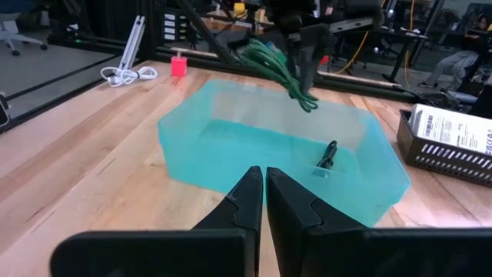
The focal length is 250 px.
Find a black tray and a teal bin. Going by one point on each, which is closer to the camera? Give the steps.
Black tray: at (463, 164), depth ≈ 35.1 cm
Teal bin: at (238, 127), depth ≈ 41.7 cm
Comparison: 35.1 < 41.7
Closer: black tray
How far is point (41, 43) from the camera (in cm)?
321.4
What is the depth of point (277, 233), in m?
0.086
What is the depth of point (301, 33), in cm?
28.2
